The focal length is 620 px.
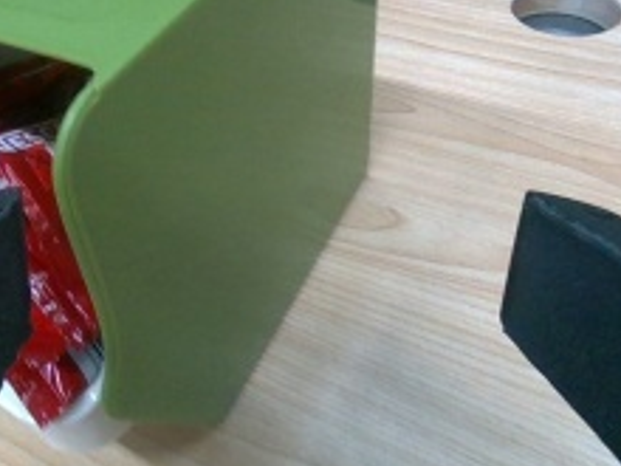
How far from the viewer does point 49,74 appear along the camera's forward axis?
0.598ft

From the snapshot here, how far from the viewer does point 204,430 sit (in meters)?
0.187

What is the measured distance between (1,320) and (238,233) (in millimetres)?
79

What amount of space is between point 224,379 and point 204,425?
0.022 meters

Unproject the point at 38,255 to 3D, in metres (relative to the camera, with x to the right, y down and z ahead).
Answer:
(-0.064, 0.006, 0.137)

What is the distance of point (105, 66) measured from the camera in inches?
3.54

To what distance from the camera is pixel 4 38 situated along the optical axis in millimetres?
96

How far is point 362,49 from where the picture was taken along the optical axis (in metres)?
0.200

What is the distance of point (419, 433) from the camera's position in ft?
0.614

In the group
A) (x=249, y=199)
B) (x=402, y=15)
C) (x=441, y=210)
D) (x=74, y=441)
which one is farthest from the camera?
(x=402, y=15)

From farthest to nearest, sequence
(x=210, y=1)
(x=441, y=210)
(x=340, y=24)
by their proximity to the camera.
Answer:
(x=441, y=210)
(x=340, y=24)
(x=210, y=1)

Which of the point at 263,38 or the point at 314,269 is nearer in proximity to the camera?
the point at 263,38

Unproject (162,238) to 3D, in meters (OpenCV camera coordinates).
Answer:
(-0.029, 0.001, 0.118)

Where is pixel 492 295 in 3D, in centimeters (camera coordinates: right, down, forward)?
(5.9, 2.0, 21.8)

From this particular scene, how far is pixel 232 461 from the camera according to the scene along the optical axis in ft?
0.594

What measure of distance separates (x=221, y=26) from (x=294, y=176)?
68 mm

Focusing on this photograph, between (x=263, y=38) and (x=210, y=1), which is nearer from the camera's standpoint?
(x=210, y=1)

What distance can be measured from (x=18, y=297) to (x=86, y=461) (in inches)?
4.61

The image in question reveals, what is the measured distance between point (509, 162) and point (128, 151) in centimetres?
19.3

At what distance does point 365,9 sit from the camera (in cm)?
18.9

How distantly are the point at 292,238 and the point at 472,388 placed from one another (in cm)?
6.9

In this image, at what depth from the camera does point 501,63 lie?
11.83 inches
